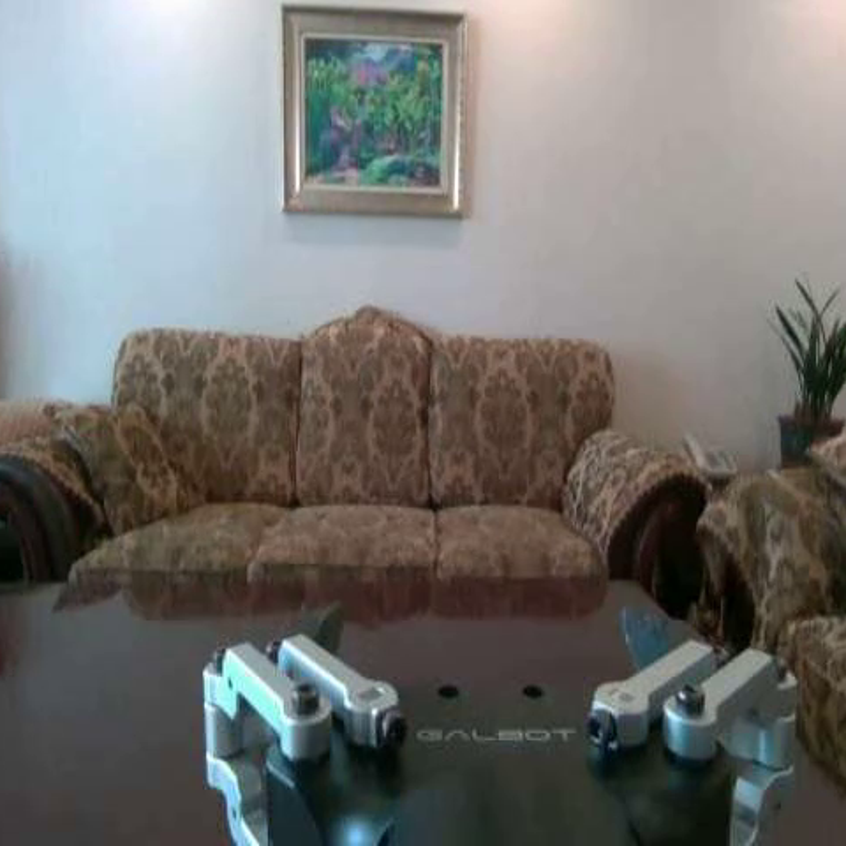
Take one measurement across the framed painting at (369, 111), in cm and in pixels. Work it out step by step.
Physical size ≈ 80.1 cm
Opposite edges: (284, 111), (464, 111)
Apparent size = 464 - 284 = 180 px
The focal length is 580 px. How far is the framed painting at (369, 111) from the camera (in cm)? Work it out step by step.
Depth = focal length · physical size / apparent size = 580 · 80.1 / 180 = 258.1 cm
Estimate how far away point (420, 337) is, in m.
2.452
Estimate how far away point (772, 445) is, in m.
2.739
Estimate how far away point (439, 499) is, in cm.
232.1
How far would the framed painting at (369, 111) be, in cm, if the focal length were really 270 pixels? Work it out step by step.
Depth = focal length · physical size / apparent size = 270 · 80.1 / 180 = 120.2 cm
